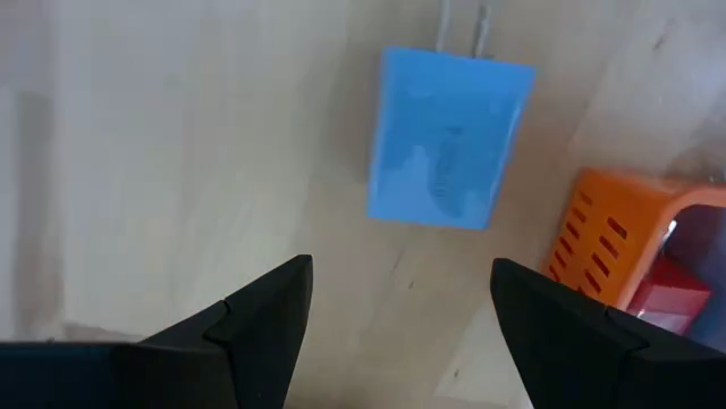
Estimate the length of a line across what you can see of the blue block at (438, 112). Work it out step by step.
Physical span ≈ 4.4 cm
Endpoints: (379, 106), (519, 121)
Span in the image = √((519 − 379)² + (121 − 106)²) = 141 px
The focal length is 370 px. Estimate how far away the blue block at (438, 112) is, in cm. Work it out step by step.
Depth = focal length × physical span ÷ span in the image = 370 × 4.4 ÷ 141 = 11.5 cm
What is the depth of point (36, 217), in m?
0.147
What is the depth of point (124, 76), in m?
0.127
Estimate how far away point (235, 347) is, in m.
0.060
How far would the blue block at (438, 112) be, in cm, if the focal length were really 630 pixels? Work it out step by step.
Depth = focal length × physical span ÷ span in the image = 630 × 4.4 ÷ 141 = 19.7 cm
